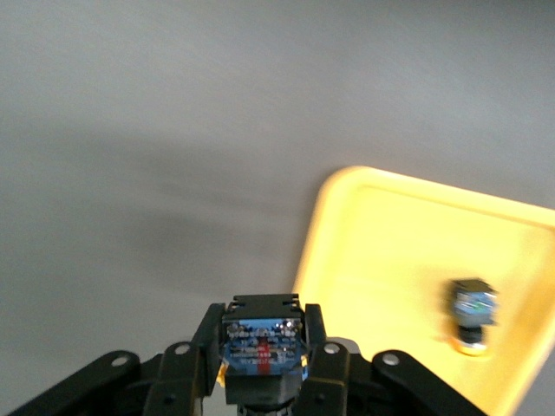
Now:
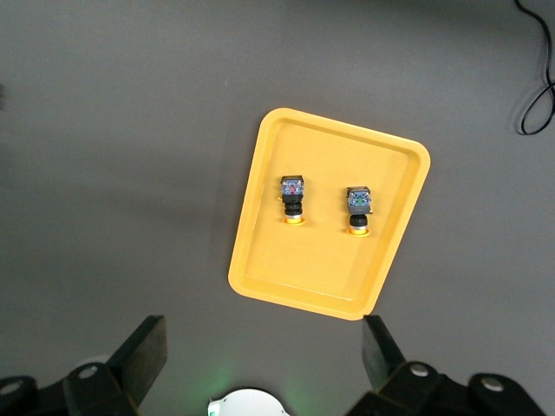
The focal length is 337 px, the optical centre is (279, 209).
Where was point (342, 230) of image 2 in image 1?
[439, 338]
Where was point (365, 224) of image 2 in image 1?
[484, 338]
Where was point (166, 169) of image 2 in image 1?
[177, 250]
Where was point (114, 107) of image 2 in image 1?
[98, 162]
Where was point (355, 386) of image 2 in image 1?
out of view
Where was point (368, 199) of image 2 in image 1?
[490, 304]
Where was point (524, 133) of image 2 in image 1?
out of view
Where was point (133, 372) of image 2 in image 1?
on the gripper
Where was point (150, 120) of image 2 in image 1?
[152, 180]
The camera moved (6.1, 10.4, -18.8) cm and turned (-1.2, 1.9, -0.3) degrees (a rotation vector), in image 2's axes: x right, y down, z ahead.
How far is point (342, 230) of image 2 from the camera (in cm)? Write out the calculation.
Match in image 1: (439, 338)
Lens distortion: small
Without the rotation = (439, 338) rotated by (1.2, -1.9, 0.3) degrees = (424, 329)
Shift in y = 329 − 230 = 99 px
Pixels from centre = 329 − 209 = 120 px
Depth = (focal length × move down − pixels from centre × move ahead) / shift = (337 × 10.4 − 120 × (-18.8)) / 99 = (3504.8 − (-2256)) / 99 = 5760.8 / 99 = 58.2 cm
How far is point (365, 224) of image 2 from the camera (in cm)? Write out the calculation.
Match in image 1: (484, 338)
Lens distortion: small
Without the rotation = (484, 338) rotated by (1.2, -1.9, 0.3) degrees = (467, 329)
Shift in y = 329 − 224 = 105 px
Pixels from centre = 329 − 209 = 120 px
Depth = (focal length × move down − pixels from centre × move ahead) / shift = (337 × 10.4 − 120 × (-18.8)) / 105 = (3504.8 − (-2256)) / 105 = 5760.8 / 105 = 54.9 cm
